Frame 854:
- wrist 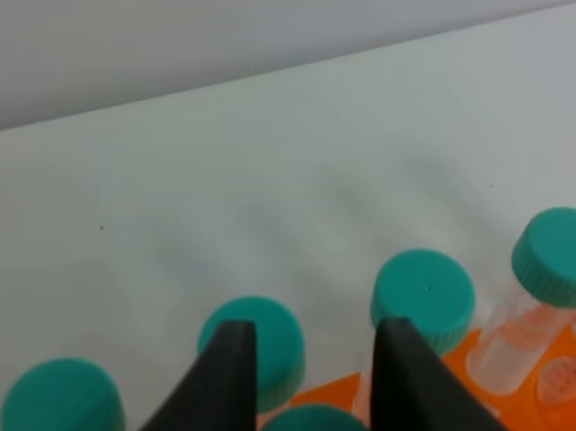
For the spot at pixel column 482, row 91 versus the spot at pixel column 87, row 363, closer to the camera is the spot at pixel column 87, row 363.
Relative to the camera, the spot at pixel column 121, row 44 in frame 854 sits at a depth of 32.3cm.
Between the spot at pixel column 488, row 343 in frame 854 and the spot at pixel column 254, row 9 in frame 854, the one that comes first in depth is the spot at pixel column 488, row 343 in frame 854.
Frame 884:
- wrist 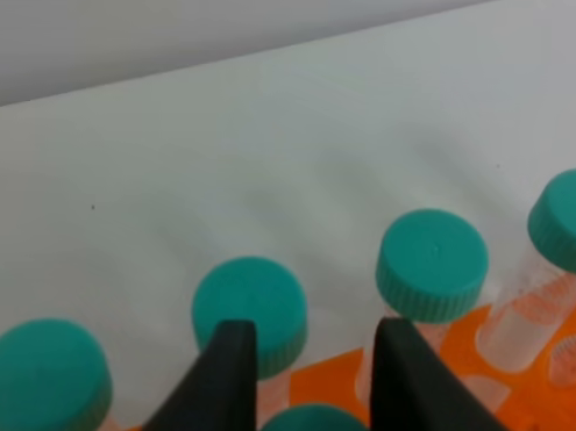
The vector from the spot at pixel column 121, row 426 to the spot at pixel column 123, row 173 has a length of 10.7cm.
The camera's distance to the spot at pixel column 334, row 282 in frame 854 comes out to 27.6cm.
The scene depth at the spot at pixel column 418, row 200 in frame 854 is 30.4cm.
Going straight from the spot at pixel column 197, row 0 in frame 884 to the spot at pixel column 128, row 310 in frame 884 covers 15.1cm.
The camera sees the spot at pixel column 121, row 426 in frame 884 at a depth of 22.3cm.
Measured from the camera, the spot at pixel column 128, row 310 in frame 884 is 24.8cm away.
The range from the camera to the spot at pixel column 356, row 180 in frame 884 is 29.1cm.
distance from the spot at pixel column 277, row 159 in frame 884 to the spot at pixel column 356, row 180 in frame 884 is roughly 3.5cm
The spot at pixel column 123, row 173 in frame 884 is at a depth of 28.8cm.
